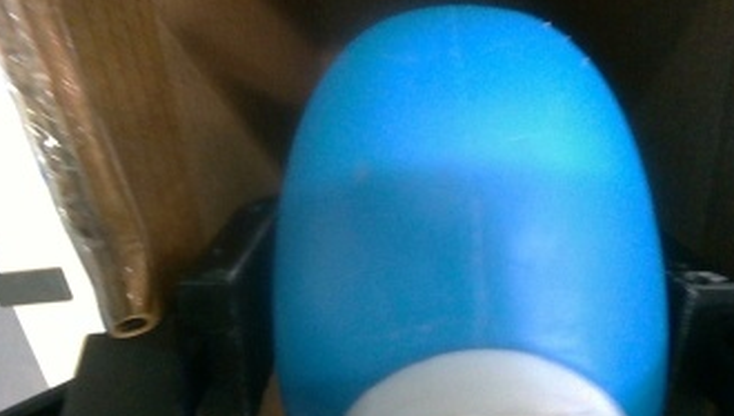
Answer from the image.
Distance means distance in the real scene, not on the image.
Q1. Between the spot at (5, 317) and the spot at (10, 147), what's the distance? Round it.
A1. Going straight from the spot at (5, 317) to the spot at (10, 147) covers 12 cm.

Q2. When you look at this photo, can you tell me which of the two, the spot at (10, 147) or the spot at (5, 317), is positioned farther away from the camera that took it?
A2. Out of the spot at (10, 147) and the spot at (5, 317), the one further from the camera is the spot at (5, 317).

Q3. What's the camera's distance to the spot at (50, 228)? Round it.
A3. Along the camera's viewing axis, the spot at (50, 228) is 26 cm out.

Q4. Please determine how far apart the spot at (50, 228) and the spot at (63, 285) are. Round it.
A4. The distance of the spot at (50, 228) from the spot at (63, 285) is about 3 cm.

